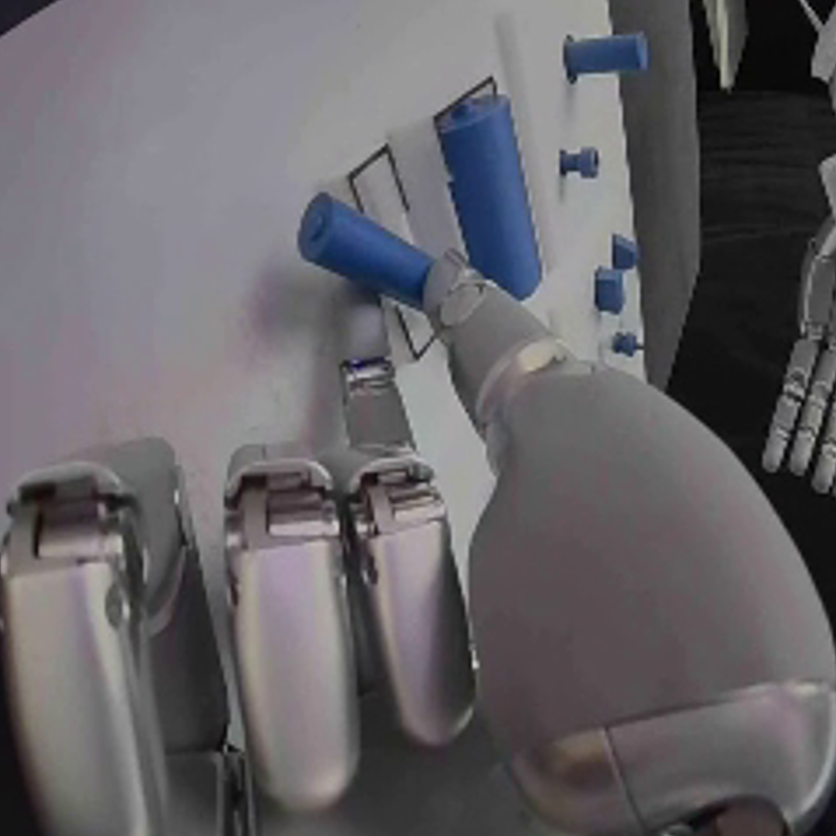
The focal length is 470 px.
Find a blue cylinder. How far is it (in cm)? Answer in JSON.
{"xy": [480, 152], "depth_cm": 14.5}
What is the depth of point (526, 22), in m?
0.202
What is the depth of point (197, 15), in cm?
8.9
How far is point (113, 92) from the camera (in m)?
0.077
